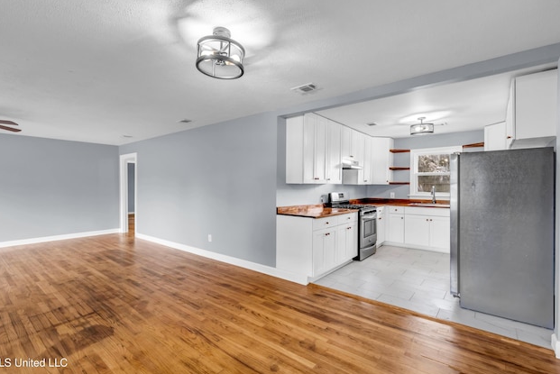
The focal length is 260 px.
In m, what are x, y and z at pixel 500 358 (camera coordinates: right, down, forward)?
(1.76, 1.37, 2.09)

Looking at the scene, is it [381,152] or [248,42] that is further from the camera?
[381,152]

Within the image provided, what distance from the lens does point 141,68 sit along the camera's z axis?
8.45 ft

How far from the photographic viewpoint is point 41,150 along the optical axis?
20.1 feet

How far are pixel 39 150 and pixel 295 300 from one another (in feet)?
22.9

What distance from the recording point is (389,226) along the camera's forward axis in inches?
229

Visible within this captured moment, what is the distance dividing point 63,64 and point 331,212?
12.3ft

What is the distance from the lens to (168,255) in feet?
16.4

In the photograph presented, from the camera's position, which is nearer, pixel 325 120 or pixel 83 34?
pixel 83 34

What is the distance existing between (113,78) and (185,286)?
8.81 feet

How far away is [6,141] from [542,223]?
9.24 m

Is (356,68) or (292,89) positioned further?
(292,89)

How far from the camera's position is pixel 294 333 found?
2.40m

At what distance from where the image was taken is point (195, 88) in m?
3.15

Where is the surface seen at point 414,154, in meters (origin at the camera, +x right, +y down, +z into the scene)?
(3.20, -0.77, 6.22)

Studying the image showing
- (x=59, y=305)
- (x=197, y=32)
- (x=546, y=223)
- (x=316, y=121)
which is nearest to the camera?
(x=197, y=32)

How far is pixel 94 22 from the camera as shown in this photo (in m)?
1.84

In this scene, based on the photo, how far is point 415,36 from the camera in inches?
80.5

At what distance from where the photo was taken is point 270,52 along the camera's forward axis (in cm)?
229

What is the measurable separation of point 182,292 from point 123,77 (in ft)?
8.63

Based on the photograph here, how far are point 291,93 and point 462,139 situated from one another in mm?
4360

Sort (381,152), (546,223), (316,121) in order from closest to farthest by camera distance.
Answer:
(546,223) → (316,121) → (381,152)

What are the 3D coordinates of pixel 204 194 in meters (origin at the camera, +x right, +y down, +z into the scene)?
(-1.47, 0.14, 5.01)
